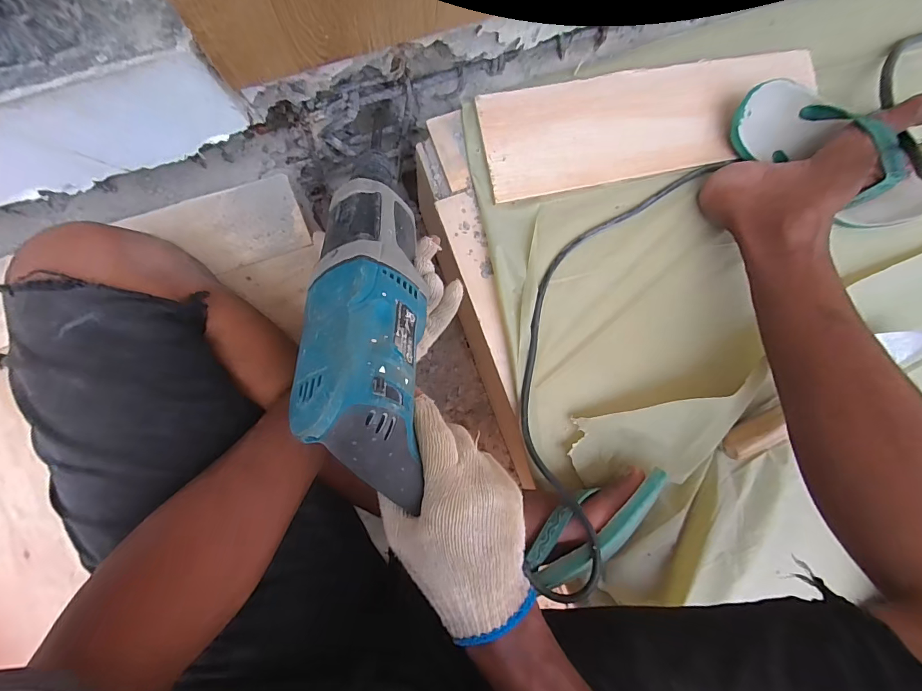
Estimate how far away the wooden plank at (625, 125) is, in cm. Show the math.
Opposite edges: (481, 142), (817, 84)
Real size: about 39.2 cm
Size in the image = sqrt((817 - 481)^2 + (142 - 84)^2) = 341 px
Focal length: about 410 px
Distance from the camera = focal length * real size / size in the image = 410 * 39.2 / 341 = 47.1 cm
